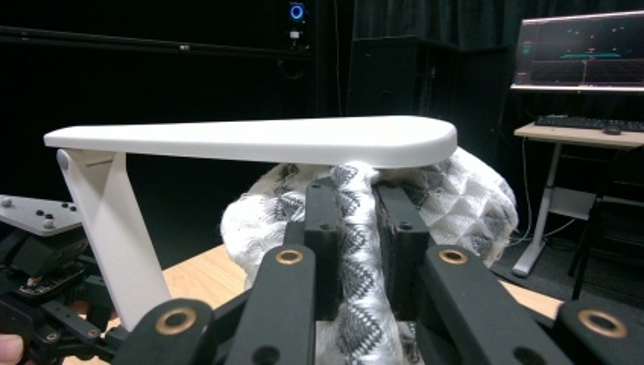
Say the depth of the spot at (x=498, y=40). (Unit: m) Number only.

2.071

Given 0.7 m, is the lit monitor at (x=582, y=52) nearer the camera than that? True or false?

false

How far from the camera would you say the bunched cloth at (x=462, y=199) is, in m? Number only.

0.120

